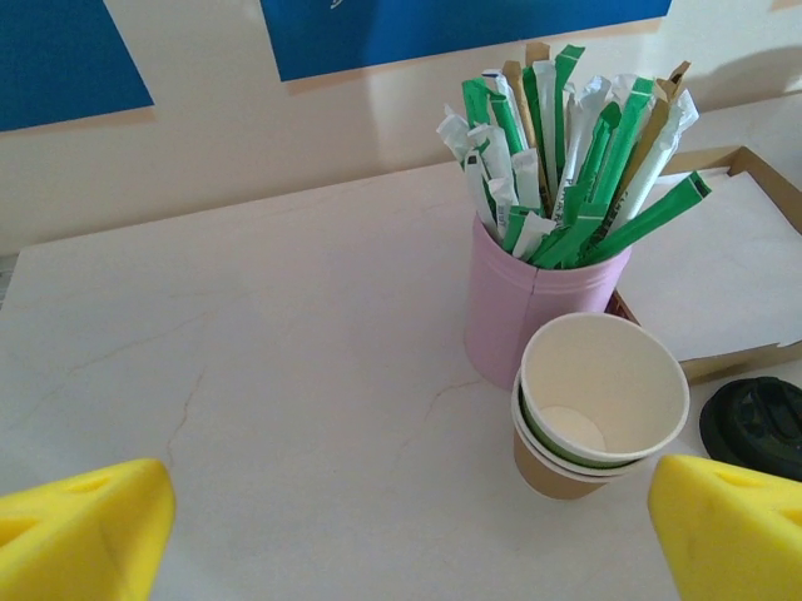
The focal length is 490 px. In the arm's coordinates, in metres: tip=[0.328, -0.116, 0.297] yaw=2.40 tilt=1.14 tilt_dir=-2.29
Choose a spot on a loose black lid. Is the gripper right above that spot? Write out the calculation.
Loose black lid: at (758, 427)
Where the gripper would land: below the image
Gap right in the image ≈ 0.239 m
Gap up in the image ≈ 0.118 m
Image right, in the arm's axes = (cos(yaw), sin(yaw)) = (cos(2.40), sin(2.40)) = (-0.737, 0.675)
Image up, in the arm's axes = (-sin(yaw), cos(yaw)) = (-0.675, -0.737)
Move = gap right × image right + gap up × image up = 0.239 × (-0.737, 0.675) + 0.118 × (-0.675, -0.737) = (-0.256, 0.074) m
Target = tip + move = (0.328, -0.116) + (-0.256, 0.074) = (0.072, -0.042) m
Length of the move = √((-0.256)² + 0.074²) = 0.266 m
Lined up (within 0.02 m)? 0.266 ≥ 0.02, so no
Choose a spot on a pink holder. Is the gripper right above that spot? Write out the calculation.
Pink holder: at (533, 307)
Where the gripper would land: below the image
Gap right in the image ≈ 0.074 m
Gap up in the image ≈ 0.164 m
Image right, in the arm's axes = (cos(yaw), sin(yaw)) = (cos(2.40), sin(2.40)) = (-0.737, 0.675)
Image up, in the arm's axes = (-sin(yaw), cos(yaw)) = (-0.675, -0.737)
Move = gap right × image right + gap up × image up = 0.074 × (-0.737, 0.675) + 0.164 × (-0.675, -0.737) = (-0.165, -0.071) m
Target = tip + move = (0.328, -0.116) + (-0.165, -0.071) = (0.163, -0.187) m
Length of the move = √((-0.165)² + (-0.071)²) = 0.180 m
Lined up (within 0.02 m)? 0.180 ≥ 0.02, so no
